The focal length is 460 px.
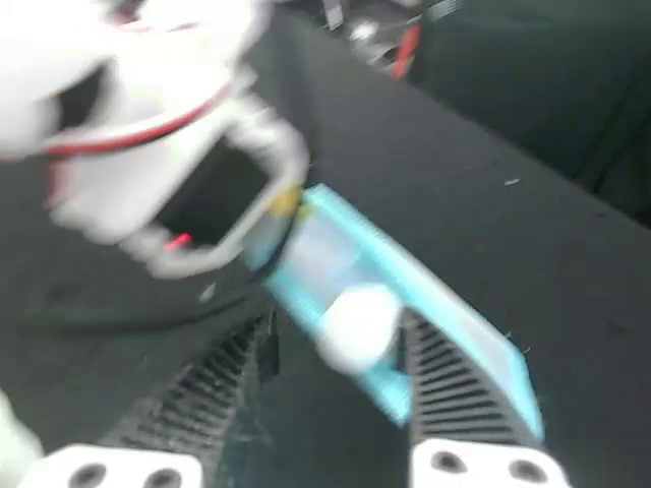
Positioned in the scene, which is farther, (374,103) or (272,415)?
(374,103)

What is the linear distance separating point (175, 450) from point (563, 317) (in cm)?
31.6

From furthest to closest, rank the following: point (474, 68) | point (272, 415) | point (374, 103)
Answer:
point (474, 68), point (374, 103), point (272, 415)

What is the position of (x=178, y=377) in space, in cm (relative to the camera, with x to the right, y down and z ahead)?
(-2.9, 2.9, 9.5)

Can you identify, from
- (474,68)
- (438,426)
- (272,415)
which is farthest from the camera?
(474,68)

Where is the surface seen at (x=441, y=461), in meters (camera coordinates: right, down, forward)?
(0.020, 0.037, 0.077)

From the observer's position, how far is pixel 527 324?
0.320 m

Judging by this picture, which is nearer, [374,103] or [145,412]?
[145,412]

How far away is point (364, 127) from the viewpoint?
0.441 m

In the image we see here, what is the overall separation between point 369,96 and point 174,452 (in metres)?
0.441

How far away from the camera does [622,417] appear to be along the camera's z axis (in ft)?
0.938

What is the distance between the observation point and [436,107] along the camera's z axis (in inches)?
18.49

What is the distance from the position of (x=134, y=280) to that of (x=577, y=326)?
1.005 feet

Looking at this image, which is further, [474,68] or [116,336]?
[474,68]

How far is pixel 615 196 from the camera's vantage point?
636 mm

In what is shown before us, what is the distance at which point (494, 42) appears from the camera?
24.46 inches

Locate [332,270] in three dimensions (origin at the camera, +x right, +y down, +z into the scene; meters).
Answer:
(0.005, 0.012, 0.169)

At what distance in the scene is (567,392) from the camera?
29.2 centimetres

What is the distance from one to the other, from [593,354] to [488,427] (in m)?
0.278

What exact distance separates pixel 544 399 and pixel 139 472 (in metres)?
0.282

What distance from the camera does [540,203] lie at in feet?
1.294

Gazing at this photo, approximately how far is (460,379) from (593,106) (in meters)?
0.635

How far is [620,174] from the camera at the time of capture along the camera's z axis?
62.5 centimetres
